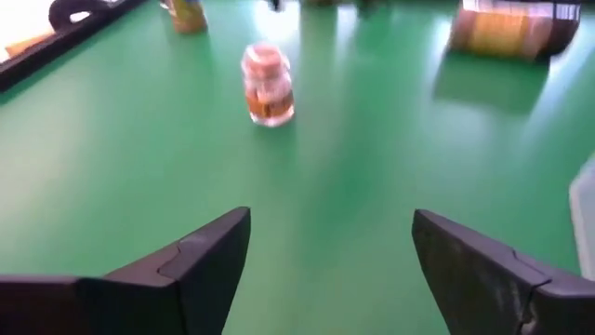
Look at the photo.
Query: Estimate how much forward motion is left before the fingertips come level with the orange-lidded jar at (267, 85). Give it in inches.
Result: 5.8 in in the pointing direction.
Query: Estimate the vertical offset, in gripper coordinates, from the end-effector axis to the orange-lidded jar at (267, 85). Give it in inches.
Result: You'd move 1.5 in up.
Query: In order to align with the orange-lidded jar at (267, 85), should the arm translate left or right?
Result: Left!
